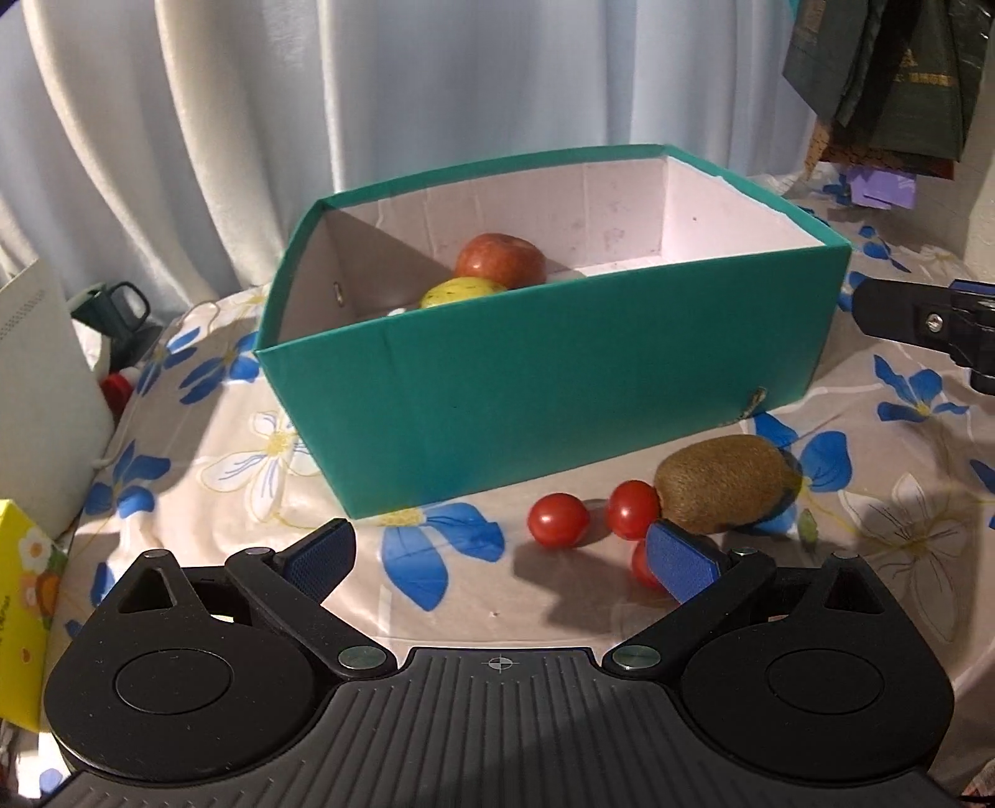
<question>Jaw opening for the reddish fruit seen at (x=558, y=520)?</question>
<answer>2.5 cm</answer>
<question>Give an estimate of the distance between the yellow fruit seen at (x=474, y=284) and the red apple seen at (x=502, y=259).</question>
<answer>4.8 cm</answer>
